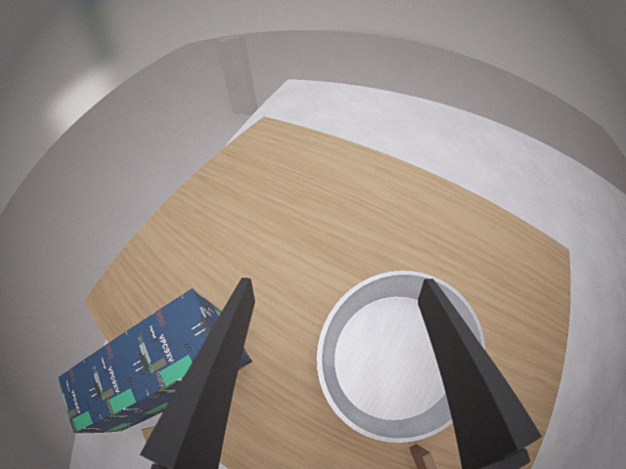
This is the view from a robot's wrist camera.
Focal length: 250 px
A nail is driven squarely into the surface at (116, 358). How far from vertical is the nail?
around 0°

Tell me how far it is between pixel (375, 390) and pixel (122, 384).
around 17.1 cm

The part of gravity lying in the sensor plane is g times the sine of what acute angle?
around 33°

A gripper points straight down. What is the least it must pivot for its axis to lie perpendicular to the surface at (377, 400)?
around 0°

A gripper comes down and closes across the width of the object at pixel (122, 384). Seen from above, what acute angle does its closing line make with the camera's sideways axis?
around 58°

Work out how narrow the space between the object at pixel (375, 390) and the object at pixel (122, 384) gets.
around 5.0 cm

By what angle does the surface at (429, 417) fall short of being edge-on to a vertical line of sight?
around 30°

